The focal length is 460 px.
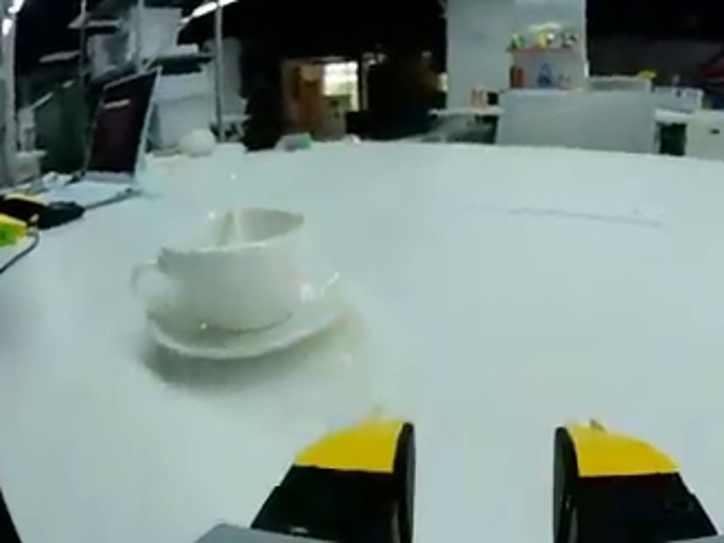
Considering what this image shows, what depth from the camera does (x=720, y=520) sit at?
0.379 ft

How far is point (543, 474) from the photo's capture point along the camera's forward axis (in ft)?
0.550

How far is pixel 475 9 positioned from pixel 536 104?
4758 millimetres

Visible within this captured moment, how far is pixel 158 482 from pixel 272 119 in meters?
5.705

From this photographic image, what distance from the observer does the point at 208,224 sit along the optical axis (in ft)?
1.058

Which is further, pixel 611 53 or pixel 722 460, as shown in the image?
pixel 611 53

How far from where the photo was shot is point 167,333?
269 mm

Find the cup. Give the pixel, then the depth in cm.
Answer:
[226, 268], 25.3 cm

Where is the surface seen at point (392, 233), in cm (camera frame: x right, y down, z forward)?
(3.3, -4.1, 50.0)

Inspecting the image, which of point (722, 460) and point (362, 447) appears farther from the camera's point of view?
point (722, 460)

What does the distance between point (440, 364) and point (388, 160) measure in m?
0.794

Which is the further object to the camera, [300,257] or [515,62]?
[515,62]

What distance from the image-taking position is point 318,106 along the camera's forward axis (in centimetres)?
543.0

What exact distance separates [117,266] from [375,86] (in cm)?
544.7

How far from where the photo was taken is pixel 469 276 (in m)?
0.370

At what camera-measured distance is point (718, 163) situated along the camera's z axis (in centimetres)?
75.5

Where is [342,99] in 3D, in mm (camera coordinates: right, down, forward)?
(-303, -2077, 5424)

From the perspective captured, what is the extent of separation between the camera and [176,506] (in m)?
0.171
